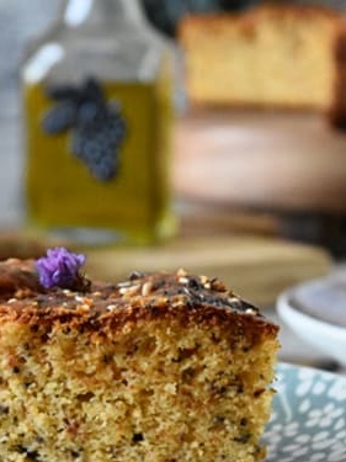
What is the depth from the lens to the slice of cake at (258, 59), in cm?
93.5
